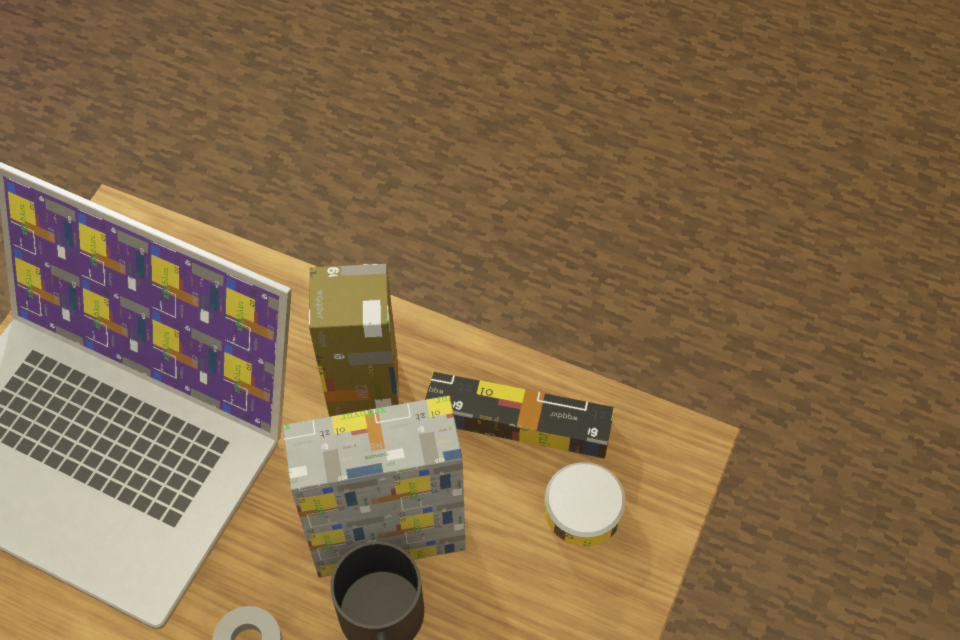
| measured depth of the box at column 525, row 414 | 1.46 metres |
| estimated depth of the laptop at column 128, row 397 | 1.50 metres |
| the can at column 584, row 504 camera depth | 1.41 metres |
| the spot at column 605, row 424 vs the spot at column 937, row 514 closest | the spot at column 605, row 424 |
| the spot at column 121, row 408 camera distance | 1.49 metres |
| range to the spot at column 614, row 634 | 1.38 metres |
